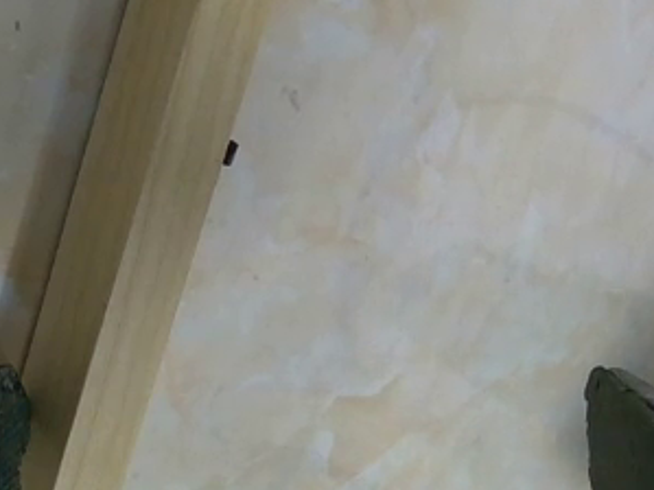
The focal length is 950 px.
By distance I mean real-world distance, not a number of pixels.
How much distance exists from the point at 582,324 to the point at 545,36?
127mm

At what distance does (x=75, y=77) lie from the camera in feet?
0.47

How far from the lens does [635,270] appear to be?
0.36 m

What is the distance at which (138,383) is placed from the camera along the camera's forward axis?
0.530 feet

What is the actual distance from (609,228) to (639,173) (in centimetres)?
2.2

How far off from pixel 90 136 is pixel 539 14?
0.13 metres

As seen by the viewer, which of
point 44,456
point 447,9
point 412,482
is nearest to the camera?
point 44,456

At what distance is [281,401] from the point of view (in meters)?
0.21

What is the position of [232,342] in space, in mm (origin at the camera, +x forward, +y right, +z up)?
(192, -19, -20)

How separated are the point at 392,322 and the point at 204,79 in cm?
10.5

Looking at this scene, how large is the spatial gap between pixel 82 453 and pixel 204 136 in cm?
5.6

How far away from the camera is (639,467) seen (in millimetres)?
125

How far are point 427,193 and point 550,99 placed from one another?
0.05 metres

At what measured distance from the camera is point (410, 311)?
0.24 metres

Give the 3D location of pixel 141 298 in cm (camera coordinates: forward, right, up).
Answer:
(15.4, -3.1, -0.9)

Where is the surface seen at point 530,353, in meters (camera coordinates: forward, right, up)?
(0.310, 0.066, -0.036)

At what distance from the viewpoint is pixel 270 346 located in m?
0.20

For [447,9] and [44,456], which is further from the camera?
[447,9]

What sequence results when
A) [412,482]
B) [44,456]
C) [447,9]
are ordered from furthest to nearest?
[412,482], [447,9], [44,456]

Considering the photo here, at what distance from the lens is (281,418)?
0.21 meters

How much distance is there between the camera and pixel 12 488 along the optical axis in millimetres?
136
